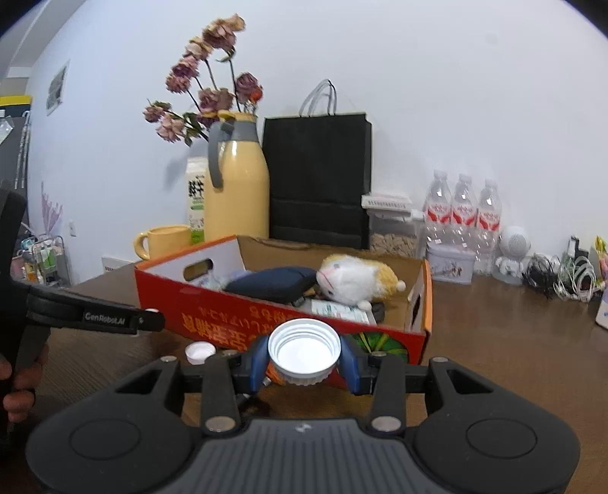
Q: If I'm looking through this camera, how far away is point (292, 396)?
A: That's 22.2 cm.
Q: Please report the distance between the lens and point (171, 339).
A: About 29.1 cm.
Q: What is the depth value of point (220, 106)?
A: Maybe 52.9 cm.
